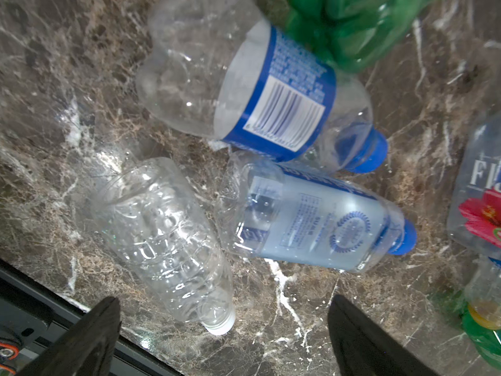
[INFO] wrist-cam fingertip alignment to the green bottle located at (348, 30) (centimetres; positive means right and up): 6, 11
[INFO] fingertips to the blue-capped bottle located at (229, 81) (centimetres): 9
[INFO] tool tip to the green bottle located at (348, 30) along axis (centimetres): 5
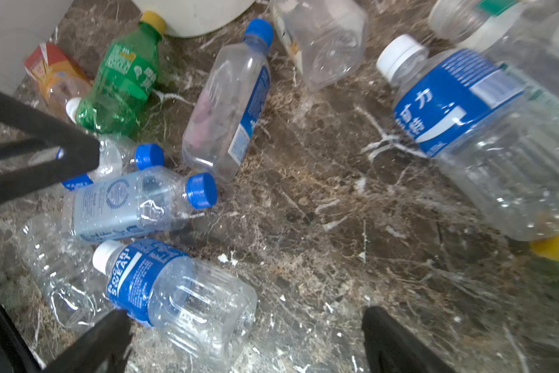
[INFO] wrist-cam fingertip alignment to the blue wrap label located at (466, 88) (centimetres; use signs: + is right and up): 15, 7
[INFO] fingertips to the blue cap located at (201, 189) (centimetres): 14
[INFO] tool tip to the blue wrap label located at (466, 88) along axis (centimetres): 10
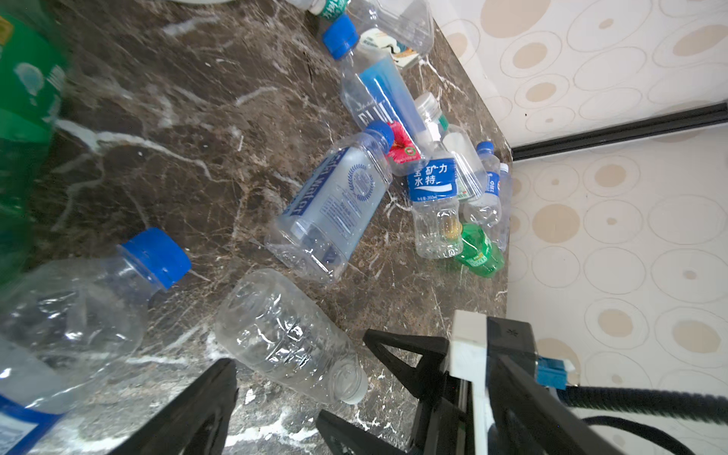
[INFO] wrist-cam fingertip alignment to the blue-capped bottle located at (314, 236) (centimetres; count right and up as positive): -3, 0
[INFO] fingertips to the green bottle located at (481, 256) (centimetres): 37
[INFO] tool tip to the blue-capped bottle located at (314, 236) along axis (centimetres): 10
